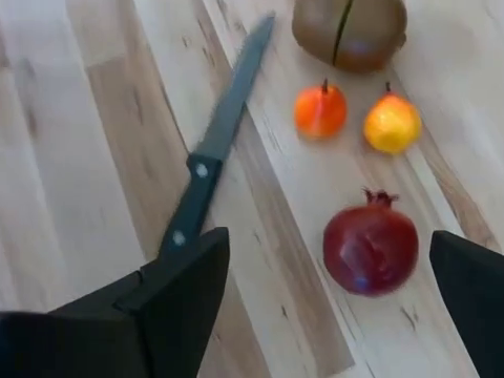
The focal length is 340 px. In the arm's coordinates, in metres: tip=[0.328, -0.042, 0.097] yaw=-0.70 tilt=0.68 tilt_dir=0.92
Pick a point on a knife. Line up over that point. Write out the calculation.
Knife: pixel (214, 150)
Where the gripper would land: (328, 271)
Offset right in the image ≈ -0.066 m
Offset up in the image ≈ 0.071 m
Image right, in the arm's axes = (cos(yaw), sin(yaw)) = (cos(-0.70), sin(-0.70)) = (0.765, -0.644)
Image up, in the arm's axes = (-sin(yaw), cos(yaw)) = (0.644, 0.765)
Move = offset right · image right + offset up · image up = -0.066 · (0.765, -0.644) + 0.071 · (0.644, 0.765) = (-0.005, 0.097) m
New position = tip + move = (0.328, -0.042) + (-0.005, 0.097) = (0.323, 0.055) m
Distance to move = √((-0.005)² + 0.097²) = 0.097 m
Lined up already (within 0.02 m)? 0.097 ≥ 0.02, so no
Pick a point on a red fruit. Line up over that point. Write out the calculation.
Red fruit: pixel (370, 249)
Where the gripper would land: (328, 271)
Offset right in the image ≈ 0.018 m
Offset up in the image ≈ 0.008 m
Image right, in the arm's axes = (cos(yaw), sin(yaw)) = (cos(-0.70), sin(-0.70)) = (0.765, -0.644)
Image up, in the arm's axes = (-sin(yaw), cos(yaw)) = (0.644, 0.765)
Move = offset right · image right + offset up · image up = 0.018 · (0.765, -0.644) + 0.008 · (0.644, 0.765) = (0.019, -0.005) m
New position = tip + move = (0.328, -0.042) + (0.019, -0.005) = (0.347, -0.047) m
Distance to move = √(0.019² + (-0.005)²) = 0.01965 m
Lined up already (within 0.02 m)? 0.01965 < 0.02, so yes
